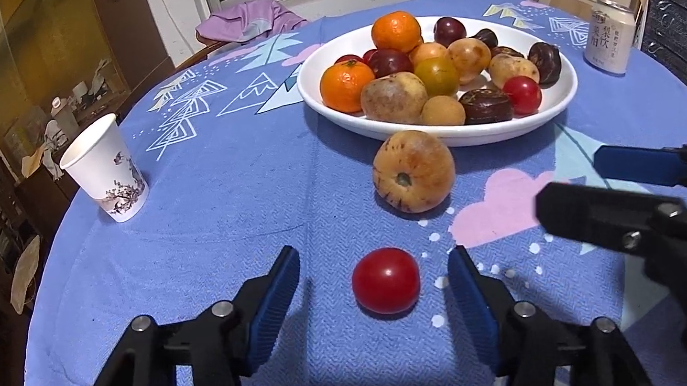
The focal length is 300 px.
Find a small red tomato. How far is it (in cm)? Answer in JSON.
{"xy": [385, 281], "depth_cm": 11.5}
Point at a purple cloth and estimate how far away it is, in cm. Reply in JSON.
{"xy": [248, 19], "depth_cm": 88.3}
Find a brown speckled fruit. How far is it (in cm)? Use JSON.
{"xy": [413, 171], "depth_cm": 14.7}
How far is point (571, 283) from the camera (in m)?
0.12
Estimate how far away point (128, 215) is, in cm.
20.3
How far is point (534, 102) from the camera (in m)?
0.19
